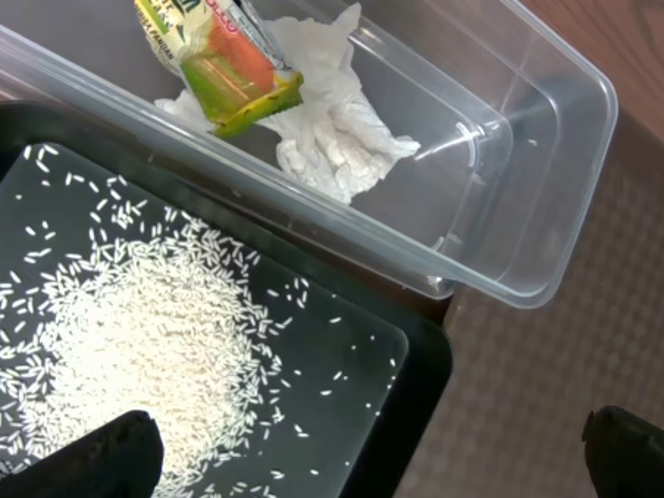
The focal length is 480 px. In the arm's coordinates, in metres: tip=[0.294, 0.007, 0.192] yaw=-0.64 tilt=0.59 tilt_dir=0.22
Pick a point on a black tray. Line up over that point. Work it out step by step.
Black tray: at (11, 125)
Spot straight below the gripper: (229, 317)
Gap right in the image ~ -0.106 m
Gap up in the image ~ 0.098 m
Image right, in the arm's axes = (cos(yaw), sin(yaw)) = (cos(-0.64), sin(-0.64)) = (0.802, -0.597)
Image up, in the arm's axes = (-sin(yaw), cos(yaw)) = (0.597, 0.802)
Move = gap right * image right + gap up * image up = -0.106 * (0.802, -0.597) + 0.098 * (0.597, 0.802) = (-0.027, 0.142) m
Goal = tip + move = (0.294, 0.007) + (-0.027, 0.142) = (0.267, 0.149) m
Length of the move = sqrt((-0.027)**2 + 0.142**2) = 0.145 m
Lined up to begin with (within 0.02 m)? 0.145 >= 0.02, so no
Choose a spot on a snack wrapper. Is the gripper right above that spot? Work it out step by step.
Snack wrapper: at (213, 44)
Spot straight below the gripper: (229, 317)
Gap right in the image ~ -0.015 m
Gap up in the image ~ 0.135 m
Image right, in the arm's axes = (cos(yaw), sin(yaw)) = (cos(-0.64), sin(-0.64)) = (0.802, -0.597)
Image up, in the arm's axes = (-sin(yaw), cos(yaw)) = (0.597, 0.802)
Move = gap right * image right + gap up * image up = -0.015 * (0.802, -0.597) + 0.135 * (0.597, 0.802) = (0.069, 0.117) m
Goal = tip + move = (0.294, 0.007) + (0.069, 0.117) = (0.363, 0.124) m
Length of the move = sqrt(0.069**2 + 0.117**2) = 0.136 m
Lined up (within 0.02 m)? 0.136 >= 0.02, so no
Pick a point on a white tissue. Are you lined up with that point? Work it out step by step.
White tissue: at (341, 152)
Spot straight below the gripper: (229, 317)
Gap right in the image ~ 0.057 m
Gap up in the image ~ 0.095 m
Image right, in the arm's axes = (cos(yaw), sin(yaw)) = (cos(-0.64), sin(-0.64)) = (0.802, -0.597)
Image up, in the arm's axes = (-sin(yaw), cos(yaw)) = (0.597, 0.802)
Move = gap right * image right + gap up * image up = 0.057 * (0.802, -0.597) + 0.095 * (0.597, 0.802) = (0.102, 0.042) m
Goal = tip + move = (0.294, 0.007) + (0.102, 0.042) = (0.396, 0.049) m
Length of the move = sqrt(0.102**2 + 0.042**2) = 0.110 m
Lined up (within 0.02 m)? 0.110 >= 0.02, so no
